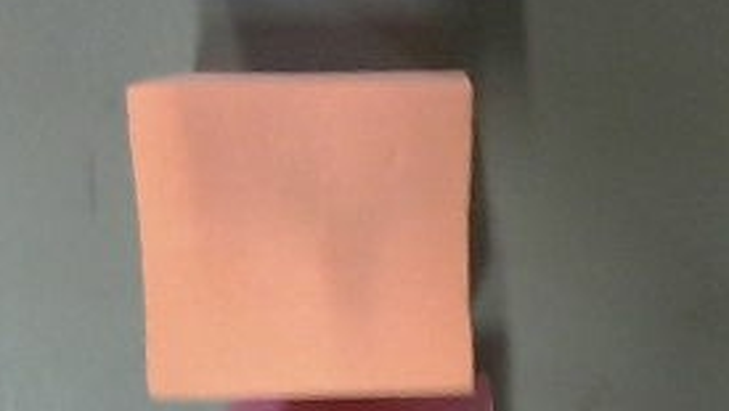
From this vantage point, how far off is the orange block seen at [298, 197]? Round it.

It's 21 cm away.

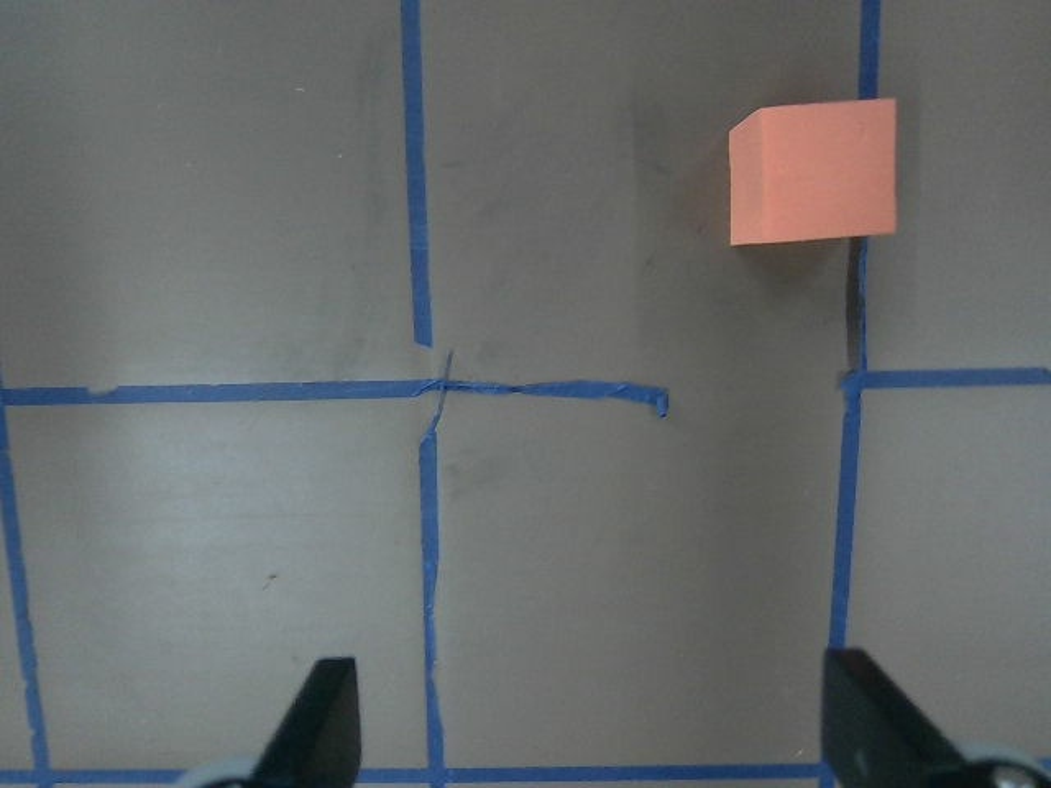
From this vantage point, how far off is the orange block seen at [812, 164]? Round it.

It's 35 cm away.

